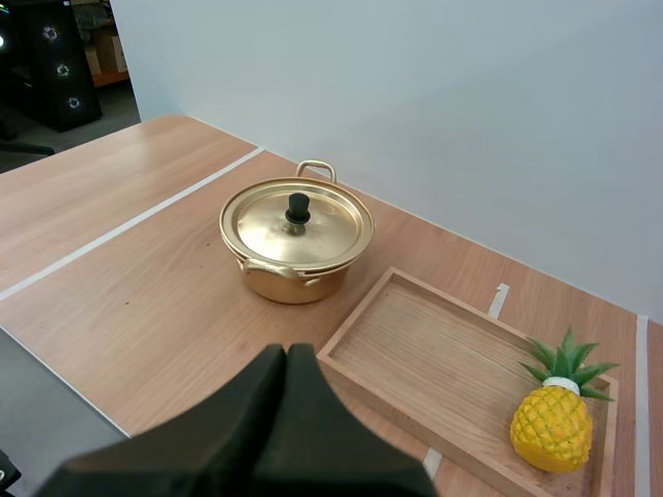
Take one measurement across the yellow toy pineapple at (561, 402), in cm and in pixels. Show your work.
True size ≈ 11.4 cm
Edge pixels: (548, 470), (574, 344)
Apparent size = √((574 - 548)² + (470 - 344)²) = 129 px
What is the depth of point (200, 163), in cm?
64.9
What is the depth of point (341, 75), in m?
0.548
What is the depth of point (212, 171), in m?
0.635
